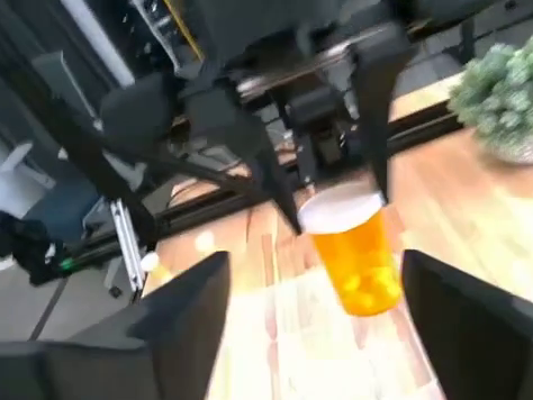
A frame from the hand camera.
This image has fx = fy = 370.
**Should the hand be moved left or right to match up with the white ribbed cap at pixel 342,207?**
right

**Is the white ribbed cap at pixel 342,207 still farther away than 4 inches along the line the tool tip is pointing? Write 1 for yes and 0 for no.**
0

